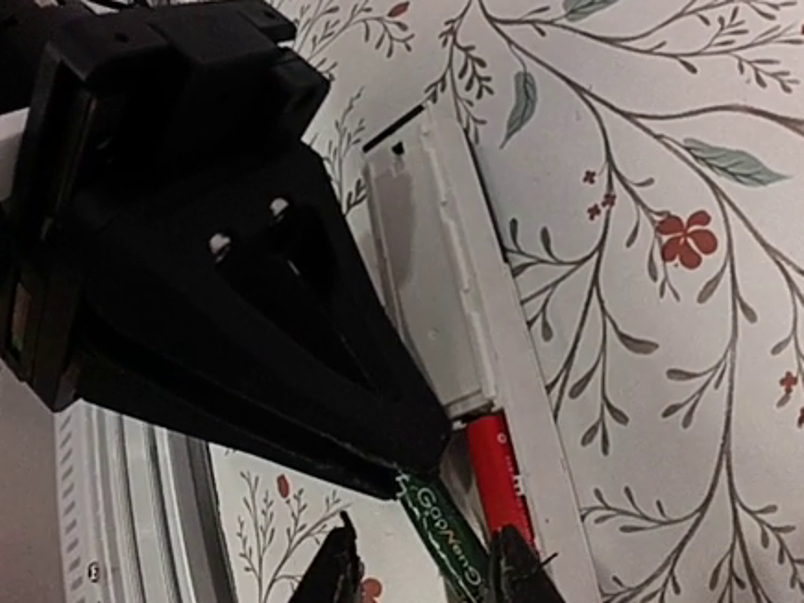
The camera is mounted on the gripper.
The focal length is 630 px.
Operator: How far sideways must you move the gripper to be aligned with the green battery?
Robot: Right by 0.7 cm
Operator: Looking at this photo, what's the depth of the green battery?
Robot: About 12.0 cm
